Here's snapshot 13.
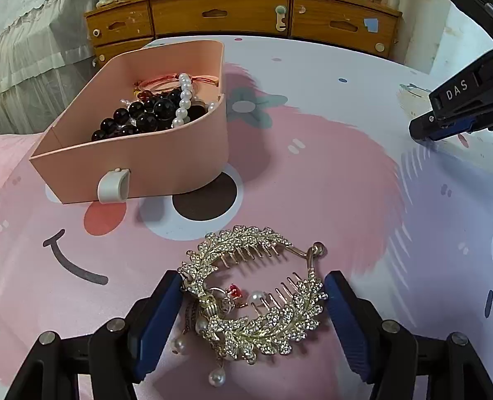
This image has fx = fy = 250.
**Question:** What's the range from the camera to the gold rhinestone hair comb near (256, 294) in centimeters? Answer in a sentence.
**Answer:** The gold rhinestone hair comb near (256, 294) is at a depth of 11.8cm.

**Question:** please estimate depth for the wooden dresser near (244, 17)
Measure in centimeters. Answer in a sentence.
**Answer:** The wooden dresser near (244, 17) has a depth from the camera of 67.4cm.

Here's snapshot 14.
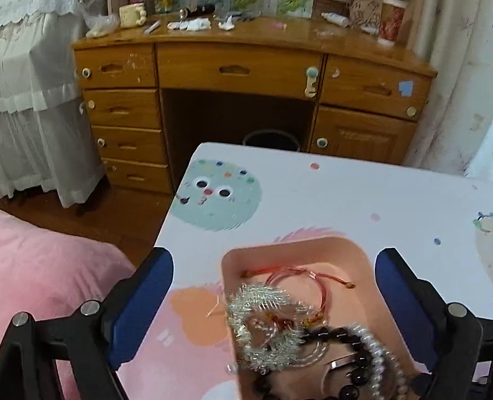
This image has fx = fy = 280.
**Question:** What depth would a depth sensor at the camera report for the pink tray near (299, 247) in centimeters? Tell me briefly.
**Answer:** The camera depth at the pink tray near (299, 247) is 24.8cm.

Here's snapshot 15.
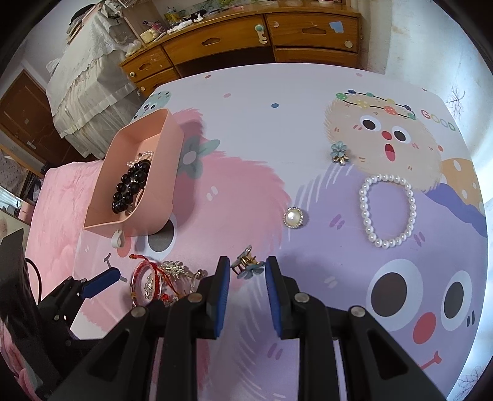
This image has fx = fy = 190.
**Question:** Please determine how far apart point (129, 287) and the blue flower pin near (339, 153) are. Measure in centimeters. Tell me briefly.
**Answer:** Point (129, 287) and the blue flower pin near (339, 153) are 28.9cm apart.

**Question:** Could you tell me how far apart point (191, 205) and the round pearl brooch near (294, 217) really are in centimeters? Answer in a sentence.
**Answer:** Point (191, 205) and the round pearl brooch near (294, 217) sit about 11.3cm from each other.

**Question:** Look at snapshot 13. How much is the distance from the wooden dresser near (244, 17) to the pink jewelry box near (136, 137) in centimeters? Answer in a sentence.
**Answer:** The direct distance between the wooden dresser near (244, 17) and the pink jewelry box near (136, 137) works out to 79.1cm.

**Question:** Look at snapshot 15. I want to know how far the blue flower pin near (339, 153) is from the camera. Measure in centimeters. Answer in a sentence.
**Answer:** Measured from the camera, the blue flower pin near (339, 153) is 17.0cm away.

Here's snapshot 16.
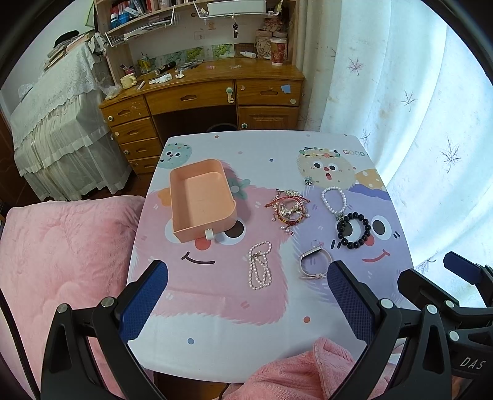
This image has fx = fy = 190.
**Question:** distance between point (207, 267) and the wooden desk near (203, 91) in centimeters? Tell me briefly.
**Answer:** Straight-line distance, point (207, 267) to the wooden desk near (203, 91): 85.9cm.

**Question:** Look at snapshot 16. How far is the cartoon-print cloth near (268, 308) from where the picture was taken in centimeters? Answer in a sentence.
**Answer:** In camera coordinates, the cartoon-print cloth near (268, 308) has a depth of 30.8cm.

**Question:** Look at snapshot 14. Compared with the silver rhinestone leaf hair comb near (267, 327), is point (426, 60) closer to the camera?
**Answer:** no

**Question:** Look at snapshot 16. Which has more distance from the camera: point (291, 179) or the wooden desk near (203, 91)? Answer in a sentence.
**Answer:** Checking the wooden desk near (203, 91) against point (291, 179), the farther from the camera turns out to be the wooden desk near (203, 91).

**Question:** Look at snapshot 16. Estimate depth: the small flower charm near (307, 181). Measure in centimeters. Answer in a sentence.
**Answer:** From where the picture was taken, the small flower charm near (307, 181) is about 45.6cm away.

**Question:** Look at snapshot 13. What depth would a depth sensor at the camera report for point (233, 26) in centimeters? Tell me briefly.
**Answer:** From the lens, point (233, 26) is about 70.7cm away.

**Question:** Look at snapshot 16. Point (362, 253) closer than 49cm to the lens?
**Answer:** yes

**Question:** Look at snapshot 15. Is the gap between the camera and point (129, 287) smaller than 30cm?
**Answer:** yes

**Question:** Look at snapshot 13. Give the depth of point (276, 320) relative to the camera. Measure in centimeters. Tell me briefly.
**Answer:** The picture puts point (276, 320) at a depth of 10.6cm.

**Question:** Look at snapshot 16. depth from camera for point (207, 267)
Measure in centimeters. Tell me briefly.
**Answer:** The camera sees point (207, 267) at a depth of 35.4cm.

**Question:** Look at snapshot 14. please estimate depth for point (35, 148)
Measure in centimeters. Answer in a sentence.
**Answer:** Relative to the camera, point (35, 148) sits at a depth of 94.5cm.

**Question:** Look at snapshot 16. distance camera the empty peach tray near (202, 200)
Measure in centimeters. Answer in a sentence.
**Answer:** The range from the camera to the empty peach tray near (202, 200) is 43.7cm.

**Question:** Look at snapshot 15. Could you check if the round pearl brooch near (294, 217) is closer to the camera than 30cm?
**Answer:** yes

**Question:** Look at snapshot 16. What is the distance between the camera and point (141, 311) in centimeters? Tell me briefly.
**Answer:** The range from the camera to point (141, 311) is 7.4cm.

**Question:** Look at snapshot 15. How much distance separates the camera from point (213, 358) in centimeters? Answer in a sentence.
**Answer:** The distance from the camera to point (213, 358) comes out to 14.1cm.

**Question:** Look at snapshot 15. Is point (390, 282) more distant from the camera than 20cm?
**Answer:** no

